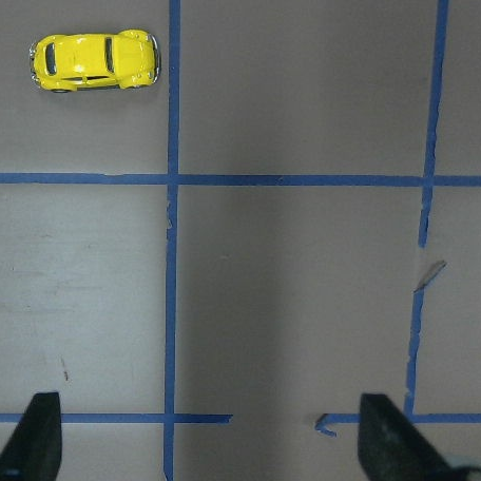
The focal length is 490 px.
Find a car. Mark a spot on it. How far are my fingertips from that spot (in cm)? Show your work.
Where the fingertips would meet: pixel (206, 404), depth: about 16.0 cm
Car: pixel (68, 63), depth: about 41.6 cm
Forward = object depth - fingertip depth = 41.6 - 16.0 = 25.6 cm
Right of the fingertips: about -9.9 cm
Down from the fingertips: about -19.8 cm
Straight-line distance = sqrt(forward^2 + right^2 + down^2) = sqrt(25.6^2 + (-9.9)^2 + (-19.8)^2) = 33.8 cm
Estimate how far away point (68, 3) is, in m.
0.436
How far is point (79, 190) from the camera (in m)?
0.458
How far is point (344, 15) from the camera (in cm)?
43.9
